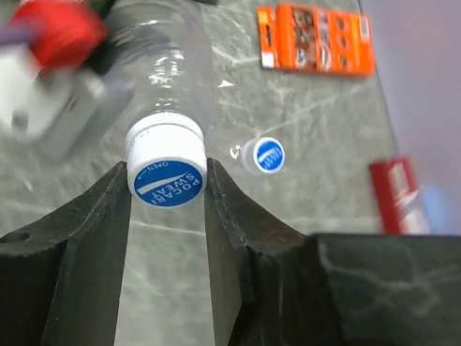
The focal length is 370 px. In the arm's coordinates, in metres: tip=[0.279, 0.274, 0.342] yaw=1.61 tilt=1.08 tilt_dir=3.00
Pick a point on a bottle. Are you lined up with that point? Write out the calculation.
Bottle: at (165, 110)
Spot straight below the gripper: (166, 168)
Error right in the image ≈ -0.005 m
Error up in the image ≈ 0.021 m
Image right, in the arm's axes = (cos(yaw), sin(yaw)) = (cos(1.61), sin(1.61)) = (-0.039, 0.999)
Image up, in the arm's axes = (-sin(yaw), cos(yaw)) = (-0.999, -0.039)
Move = error right × image right + error up × image up = -0.005 × (-0.039, 0.999) + 0.021 × (-0.999, -0.039) = (-0.021, -0.006) m
Goal = tip + move = (0.279, 0.274) + (-0.021, -0.006) = (0.258, 0.268) m
Length of the move = √((-0.021)² + (-0.006)²) = 0.022 m
Lined up (within 0.02 m)? 0.022 ≥ 0.02, so no
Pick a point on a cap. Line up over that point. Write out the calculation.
Cap: at (167, 167)
Spot straight below the gripper: (166, 168)
Error right in the image ≈ -0.007 m
Error up in the image ≈ -0.001 m
Image right, in the arm's axes = (cos(yaw), sin(yaw)) = (cos(1.61), sin(1.61)) = (-0.039, 0.999)
Image up, in the arm's axes = (-sin(yaw), cos(yaw)) = (-0.999, -0.039)
Move = error right × image right + error up × image up = -0.007 × (-0.039, 0.999) + (-0.001) × (-0.999, -0.039) = (0.001, -0.007) m
Goal = tip + move = (0.279, 0.274) + (0.001, -0.007) = (0.280, 0.267) m
Length of the move = √(0.001² + (-0.007)²) = 0.007 m
Lined up before moving (within 0.02 m)? 0.007 < 0.02, so yes
